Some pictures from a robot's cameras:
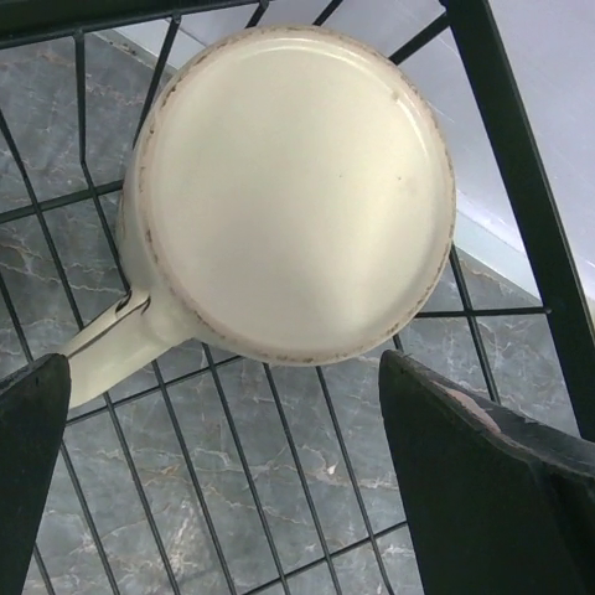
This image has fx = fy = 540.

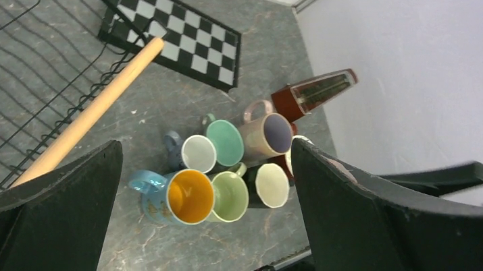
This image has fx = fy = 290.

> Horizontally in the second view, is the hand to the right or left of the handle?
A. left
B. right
B
